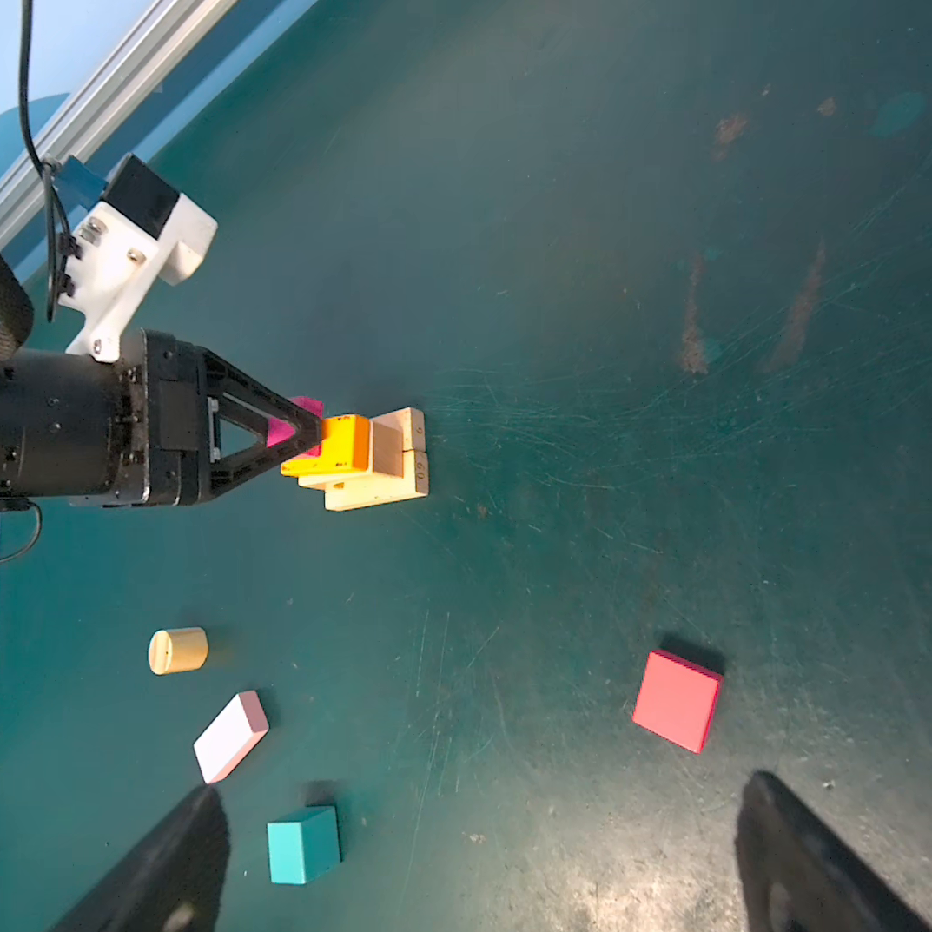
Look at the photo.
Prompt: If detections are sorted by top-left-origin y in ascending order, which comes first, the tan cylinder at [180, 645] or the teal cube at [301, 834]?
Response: the tan cylinder

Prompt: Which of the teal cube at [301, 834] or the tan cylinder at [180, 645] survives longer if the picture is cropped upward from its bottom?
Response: the tan cylinder

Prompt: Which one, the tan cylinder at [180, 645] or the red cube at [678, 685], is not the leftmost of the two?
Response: the red cube

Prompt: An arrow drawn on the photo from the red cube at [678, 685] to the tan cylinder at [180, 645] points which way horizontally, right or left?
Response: left

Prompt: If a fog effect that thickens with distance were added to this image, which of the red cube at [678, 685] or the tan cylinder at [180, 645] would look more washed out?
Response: the tan cylinder

